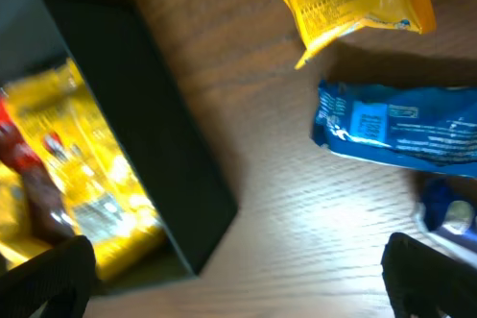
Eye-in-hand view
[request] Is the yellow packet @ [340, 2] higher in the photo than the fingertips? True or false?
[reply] True.
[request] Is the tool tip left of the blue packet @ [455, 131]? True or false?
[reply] True.
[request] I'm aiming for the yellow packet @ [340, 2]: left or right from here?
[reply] Right.
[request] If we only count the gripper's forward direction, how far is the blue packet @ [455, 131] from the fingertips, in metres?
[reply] Approximately 0.071 m.
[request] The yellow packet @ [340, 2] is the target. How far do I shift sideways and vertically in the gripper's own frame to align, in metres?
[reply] 0.052 m to the right, 0.071 m up.
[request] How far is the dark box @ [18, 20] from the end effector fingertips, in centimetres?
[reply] Approximately 17.4 cm.
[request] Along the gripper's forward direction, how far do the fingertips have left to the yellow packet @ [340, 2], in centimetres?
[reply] Approximately 9.9 cm.
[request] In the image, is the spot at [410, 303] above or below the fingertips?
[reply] Below.
